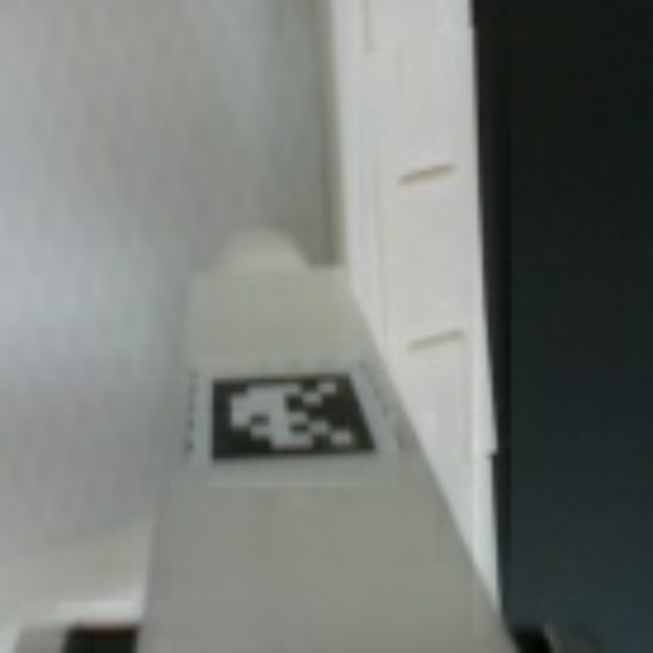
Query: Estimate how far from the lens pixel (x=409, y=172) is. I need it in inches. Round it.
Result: It's about 6 in away.
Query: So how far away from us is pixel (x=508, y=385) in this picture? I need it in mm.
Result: Its depth is about 193 mm.
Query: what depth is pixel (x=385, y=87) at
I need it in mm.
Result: About 152 mm from the camera.
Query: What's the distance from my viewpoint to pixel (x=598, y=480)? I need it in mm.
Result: Close to 199 mm.
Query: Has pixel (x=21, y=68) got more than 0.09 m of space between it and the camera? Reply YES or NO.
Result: YES
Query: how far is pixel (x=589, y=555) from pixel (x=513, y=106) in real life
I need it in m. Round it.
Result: Roughly 0.07 m.
